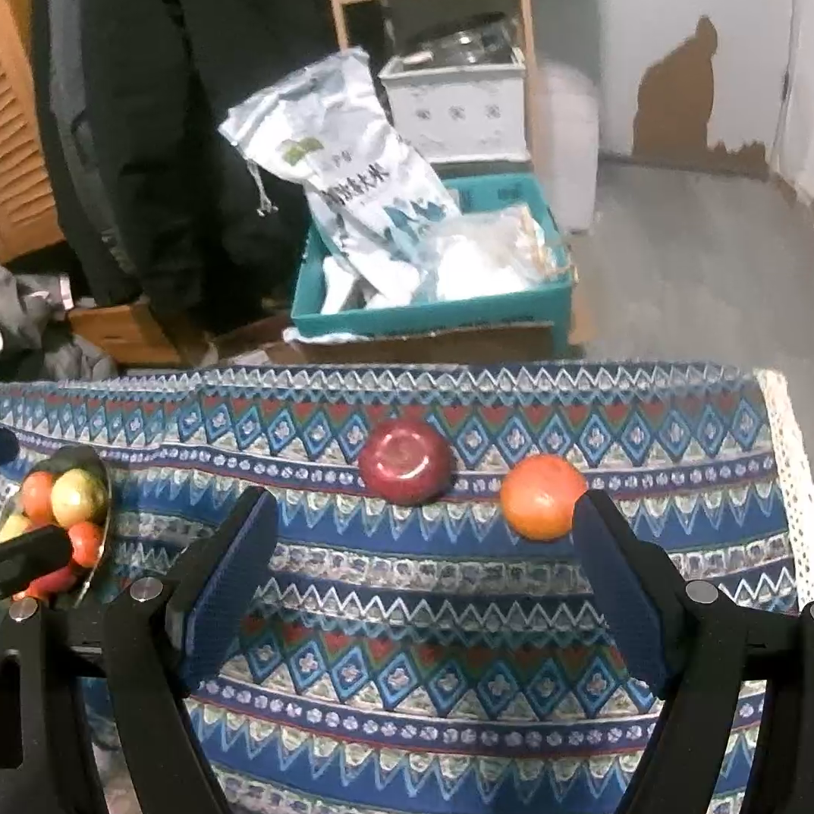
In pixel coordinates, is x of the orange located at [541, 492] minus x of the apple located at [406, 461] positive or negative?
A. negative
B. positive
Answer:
B.
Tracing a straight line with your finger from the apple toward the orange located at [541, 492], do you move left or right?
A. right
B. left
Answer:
A.
